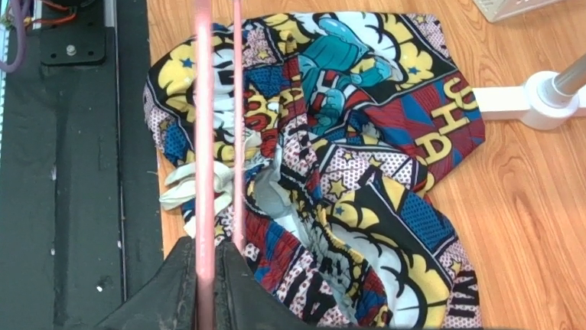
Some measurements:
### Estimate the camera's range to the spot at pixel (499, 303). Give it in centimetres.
48 centimetres

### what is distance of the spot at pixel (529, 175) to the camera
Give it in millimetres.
550 millimetres

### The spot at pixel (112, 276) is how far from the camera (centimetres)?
42 centimetres

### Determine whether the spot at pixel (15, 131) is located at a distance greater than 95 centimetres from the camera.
no

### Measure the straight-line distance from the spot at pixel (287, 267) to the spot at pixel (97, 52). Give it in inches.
12 inches

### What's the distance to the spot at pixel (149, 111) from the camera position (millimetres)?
470 millimetres

